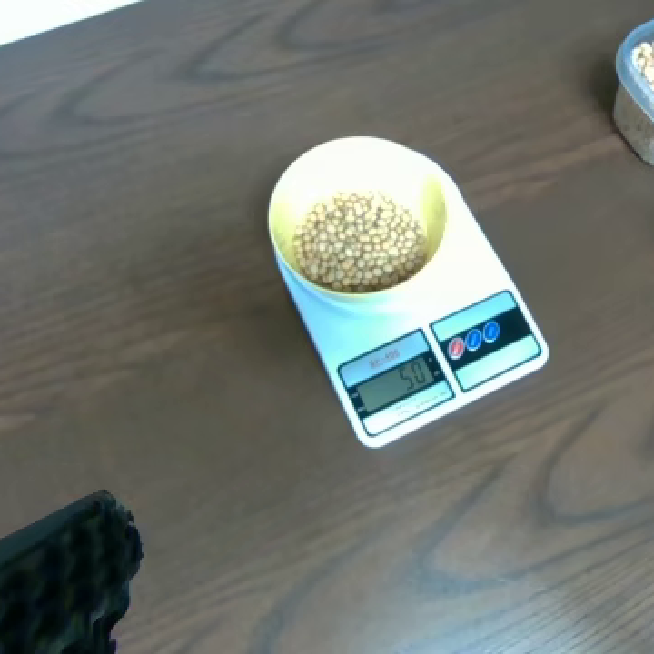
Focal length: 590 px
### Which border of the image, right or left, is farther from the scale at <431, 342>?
left

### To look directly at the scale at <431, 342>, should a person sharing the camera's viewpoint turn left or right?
right

